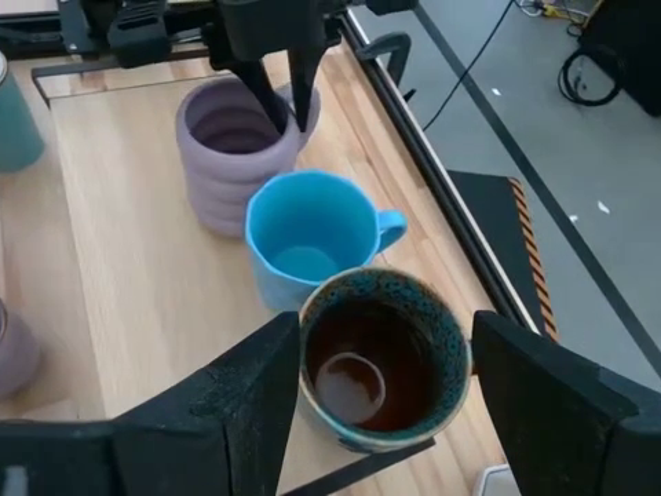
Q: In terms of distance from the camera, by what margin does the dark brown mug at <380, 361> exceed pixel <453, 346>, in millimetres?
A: 76 millimetres.
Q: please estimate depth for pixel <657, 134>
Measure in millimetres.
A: 2108 millimetres.
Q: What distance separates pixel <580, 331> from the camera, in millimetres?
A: 1530 millimetres.
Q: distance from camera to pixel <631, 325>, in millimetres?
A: 1571 millimetres.
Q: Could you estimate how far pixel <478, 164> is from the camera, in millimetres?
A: 1835 millimetres.
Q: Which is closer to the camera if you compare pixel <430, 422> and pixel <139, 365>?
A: Pixel <430, 422>.
